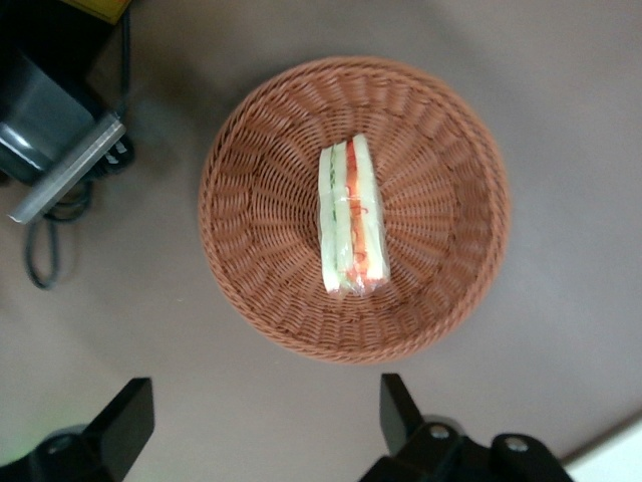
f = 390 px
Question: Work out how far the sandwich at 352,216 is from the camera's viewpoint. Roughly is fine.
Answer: 32cm.

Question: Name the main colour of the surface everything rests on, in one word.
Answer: Grey

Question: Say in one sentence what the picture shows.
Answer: A wrapped sandwich lies in a round brown wicker basket on a pale surface, with black gripper parts at the bottom edge.

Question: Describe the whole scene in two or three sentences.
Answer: A round woven basket sits on a plain, light grey surface with a sandwich in clear wrapping inside it. At the upper left there is a dark device with a metallic edge and a black cable. Two black gripper parts reach in from the bottom of the view.

